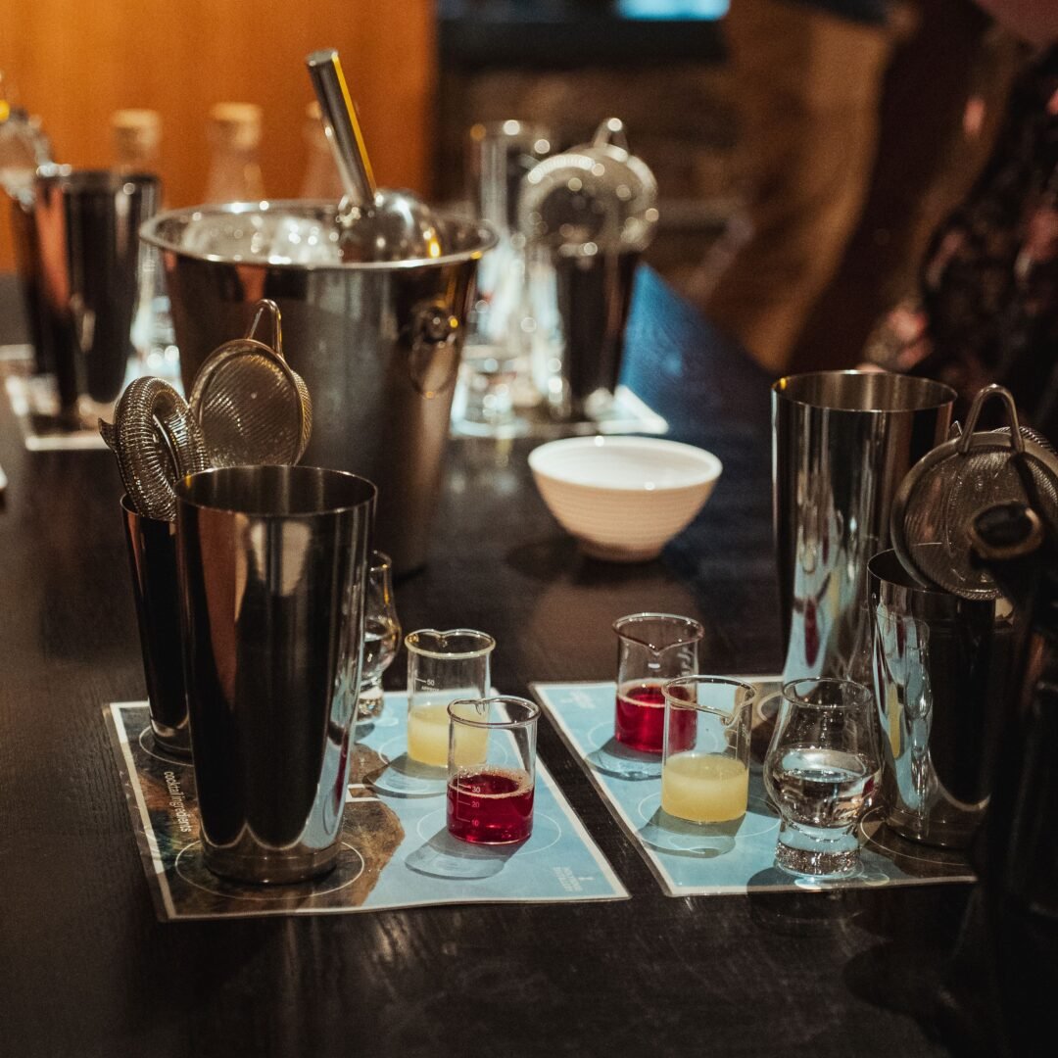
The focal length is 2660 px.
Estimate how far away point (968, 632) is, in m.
1.202
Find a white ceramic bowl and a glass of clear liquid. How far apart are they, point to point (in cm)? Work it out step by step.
White ceramic bowl: pixel (622, 491), depth ≈ 157.3 cm
Glass of clear liquid: pixel (823, 775), depth ≈ 120.1 cm
Difference across the image ≈ 15.4 cm
Depth difference = 157.3 - 120.1 = 37.2 cm
Straight-line distance = √(difference across the image² + depth difference²) = √(15.4² + 37.2²) = 40.3 cm
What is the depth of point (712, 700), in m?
1.264
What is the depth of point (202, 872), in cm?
118.1
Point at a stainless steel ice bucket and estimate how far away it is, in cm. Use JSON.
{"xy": [341, 344], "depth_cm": 147.6}
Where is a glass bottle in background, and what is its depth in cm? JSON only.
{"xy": [153, 276], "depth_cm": 200.5}
